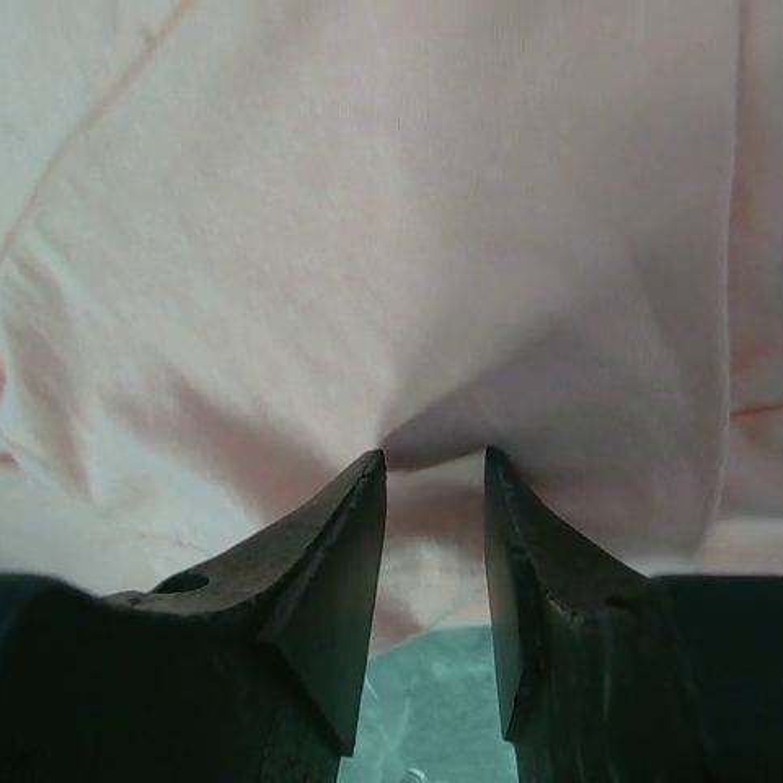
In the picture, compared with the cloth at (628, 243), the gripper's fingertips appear lower.
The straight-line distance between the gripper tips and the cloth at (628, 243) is 0.07 metres.
